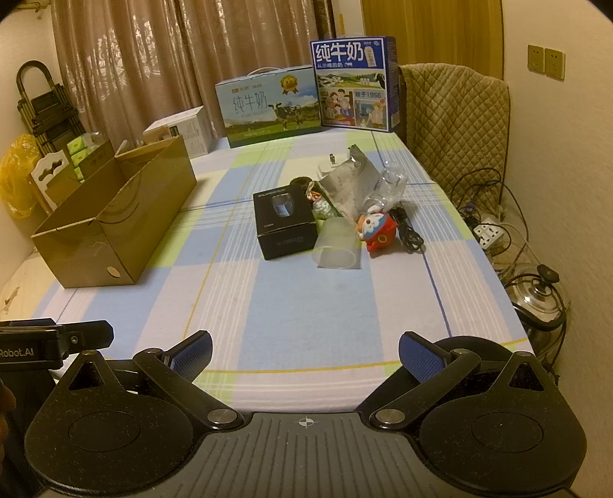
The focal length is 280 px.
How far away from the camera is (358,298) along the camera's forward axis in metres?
0.326

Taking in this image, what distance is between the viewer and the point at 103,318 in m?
0.352

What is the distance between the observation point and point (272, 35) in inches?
48.24

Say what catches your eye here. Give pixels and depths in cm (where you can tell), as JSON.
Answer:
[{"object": "black product box", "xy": [285, 220], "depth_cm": 38.5}, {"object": "black cable", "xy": [410, 229]}, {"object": "power strip", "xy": [489, 233], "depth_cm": 72.2}, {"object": "pot", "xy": [540, 302], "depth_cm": 43.5}]

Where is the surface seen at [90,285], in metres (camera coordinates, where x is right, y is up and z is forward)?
(-0.385, -0.037, 0.407)

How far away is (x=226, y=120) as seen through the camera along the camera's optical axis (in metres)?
0.725

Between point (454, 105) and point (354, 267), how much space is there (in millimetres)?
748

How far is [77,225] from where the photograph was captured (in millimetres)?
315

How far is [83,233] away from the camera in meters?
0.326

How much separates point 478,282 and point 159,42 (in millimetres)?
1976

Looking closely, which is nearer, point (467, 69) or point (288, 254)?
point (288, 254)

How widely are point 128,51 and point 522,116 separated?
6.922 ft

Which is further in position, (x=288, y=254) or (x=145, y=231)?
(x=145, y=231)

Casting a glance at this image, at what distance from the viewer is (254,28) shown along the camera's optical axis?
120.7 centimetres

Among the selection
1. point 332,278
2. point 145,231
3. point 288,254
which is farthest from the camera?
point 145,231

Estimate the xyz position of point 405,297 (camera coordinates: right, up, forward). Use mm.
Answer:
(116, -37, 316)

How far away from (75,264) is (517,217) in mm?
1249

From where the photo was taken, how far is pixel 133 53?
1191 millimetres
